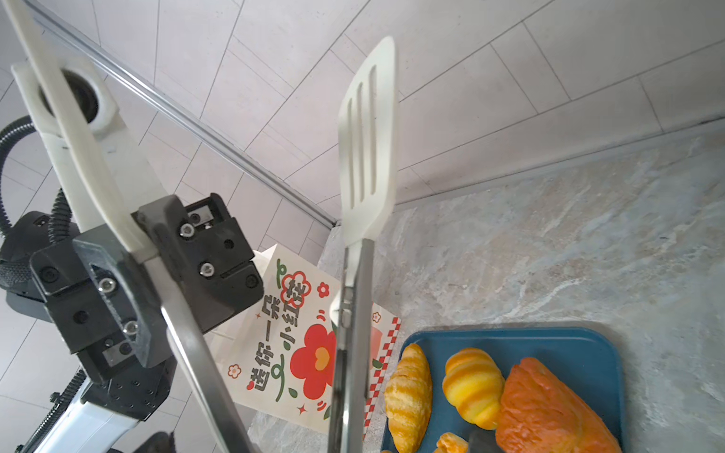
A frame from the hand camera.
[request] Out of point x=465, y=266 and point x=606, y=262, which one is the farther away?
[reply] point x=465, y=266
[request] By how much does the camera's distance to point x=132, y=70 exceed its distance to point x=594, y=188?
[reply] approx. 271 millimetres
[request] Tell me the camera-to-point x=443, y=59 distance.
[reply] approx. 477 millimetres
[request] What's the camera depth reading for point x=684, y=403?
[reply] approx. 295 millimetres
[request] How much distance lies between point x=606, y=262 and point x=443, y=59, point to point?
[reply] approx. 304 millimetres
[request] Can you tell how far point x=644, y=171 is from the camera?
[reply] approx. 430 millimetres
